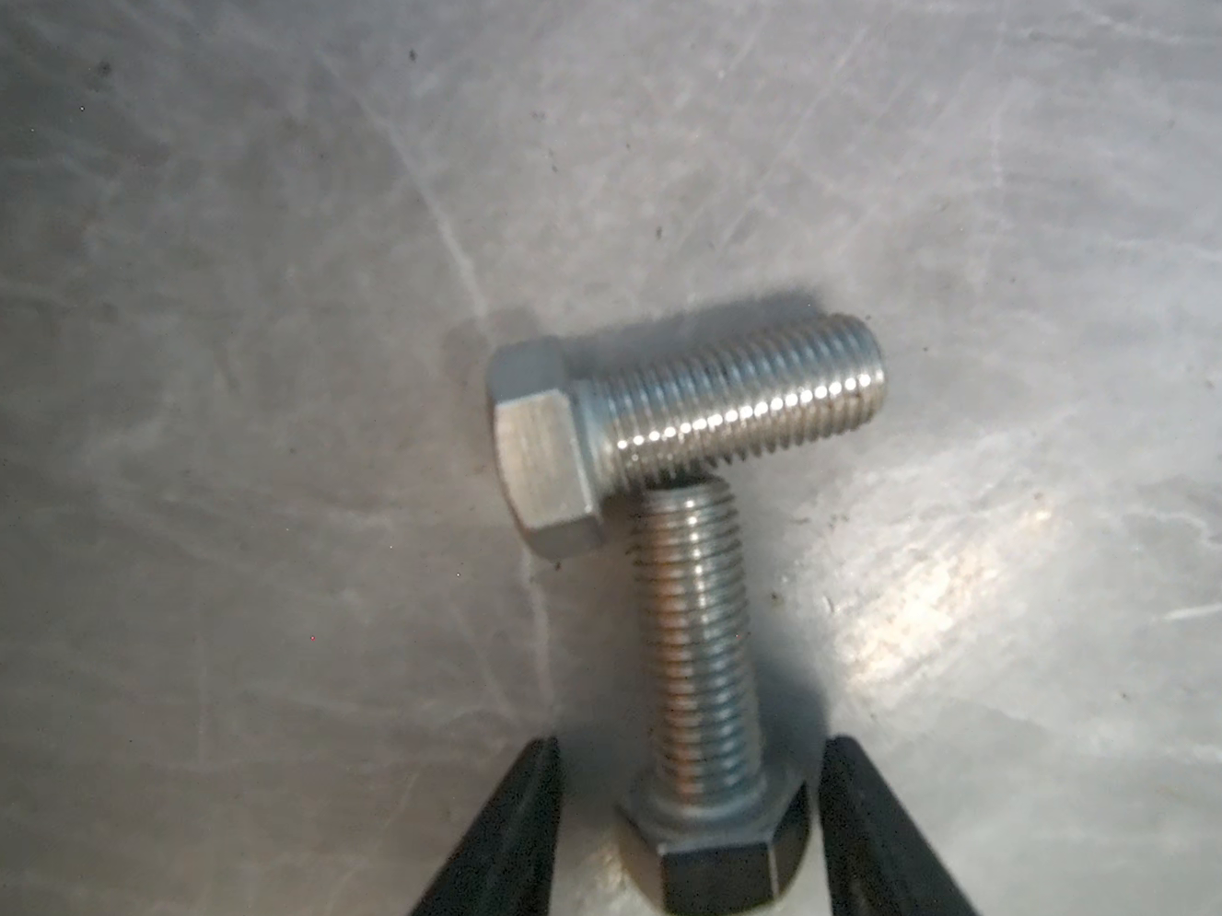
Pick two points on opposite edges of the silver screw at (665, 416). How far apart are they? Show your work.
True span ≈ 5.0 cm
Endpoints: (497, 461), (883, 360)
Apparent span = √((883 − 497)² + (461 − 360)²) = 399 px
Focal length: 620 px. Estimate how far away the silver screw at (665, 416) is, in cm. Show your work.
Distance from the camera = focal length × true span / apparent span = 620 × 5.0 / 399 = 7.8 cm
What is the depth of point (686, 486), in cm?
8.2
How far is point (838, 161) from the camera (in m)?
0.092
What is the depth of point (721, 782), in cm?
8.2
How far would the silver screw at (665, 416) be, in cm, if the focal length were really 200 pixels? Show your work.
Distance from the camera = focal length × true span / apparent span = 200 × 5.0 / 399 = 2.5 cm
